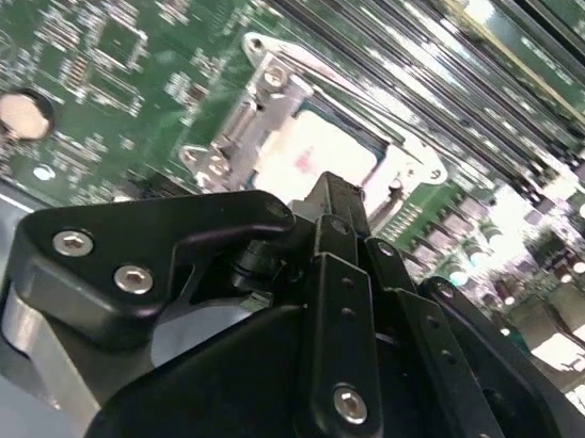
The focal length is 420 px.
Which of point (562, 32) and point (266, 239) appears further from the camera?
point (562, 32)

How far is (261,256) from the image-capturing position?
4.26 inches

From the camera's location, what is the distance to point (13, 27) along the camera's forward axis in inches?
6.66

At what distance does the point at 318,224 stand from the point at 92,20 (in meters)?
0.126

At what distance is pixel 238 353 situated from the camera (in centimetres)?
7.1

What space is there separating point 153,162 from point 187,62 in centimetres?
4.9

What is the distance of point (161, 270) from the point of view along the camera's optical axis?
0.250 ft

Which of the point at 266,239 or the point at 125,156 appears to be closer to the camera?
the point at 266,239

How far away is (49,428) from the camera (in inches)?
5.60

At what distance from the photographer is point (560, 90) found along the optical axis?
6.60 inches

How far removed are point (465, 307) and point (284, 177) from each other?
0.099 metres

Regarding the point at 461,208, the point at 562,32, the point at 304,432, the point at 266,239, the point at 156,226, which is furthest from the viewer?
the point at 461,208

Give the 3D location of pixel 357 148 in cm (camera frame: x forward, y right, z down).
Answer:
(17.8, 2.7, -3.0)

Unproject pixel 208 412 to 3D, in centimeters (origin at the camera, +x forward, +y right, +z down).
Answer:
(6.0, -1.2, 2.8)

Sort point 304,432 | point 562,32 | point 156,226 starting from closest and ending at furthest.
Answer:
point 304,432, point 156,226, point 562,32

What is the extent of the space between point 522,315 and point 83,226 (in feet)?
0.728

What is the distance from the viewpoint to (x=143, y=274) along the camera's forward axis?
7.3 cm

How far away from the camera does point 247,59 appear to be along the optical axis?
0.170 m

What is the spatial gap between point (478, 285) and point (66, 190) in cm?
21.4

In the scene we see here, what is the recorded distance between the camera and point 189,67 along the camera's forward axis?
0.173 metres

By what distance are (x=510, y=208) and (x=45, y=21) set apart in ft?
0.708

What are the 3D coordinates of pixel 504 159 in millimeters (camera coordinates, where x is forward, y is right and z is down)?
(183, 94, -26)

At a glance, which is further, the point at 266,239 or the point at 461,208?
the point at 461,208
